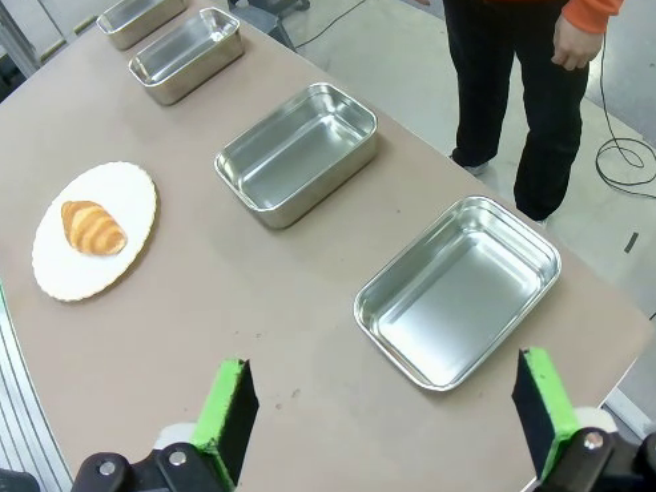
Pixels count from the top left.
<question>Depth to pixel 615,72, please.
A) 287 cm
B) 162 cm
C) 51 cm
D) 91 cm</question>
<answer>B</answer>
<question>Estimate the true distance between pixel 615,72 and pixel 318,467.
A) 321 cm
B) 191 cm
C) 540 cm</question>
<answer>B</answer>
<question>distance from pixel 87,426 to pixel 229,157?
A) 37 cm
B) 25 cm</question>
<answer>A</answer>
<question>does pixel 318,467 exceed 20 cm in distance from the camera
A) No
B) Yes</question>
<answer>B</answer>
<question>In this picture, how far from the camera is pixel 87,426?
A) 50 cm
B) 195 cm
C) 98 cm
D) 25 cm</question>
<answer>A</answer>
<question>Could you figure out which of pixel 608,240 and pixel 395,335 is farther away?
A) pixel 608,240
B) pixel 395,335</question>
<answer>A</answer>
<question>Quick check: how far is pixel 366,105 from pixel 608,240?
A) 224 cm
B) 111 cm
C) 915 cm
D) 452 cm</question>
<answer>B</answer>
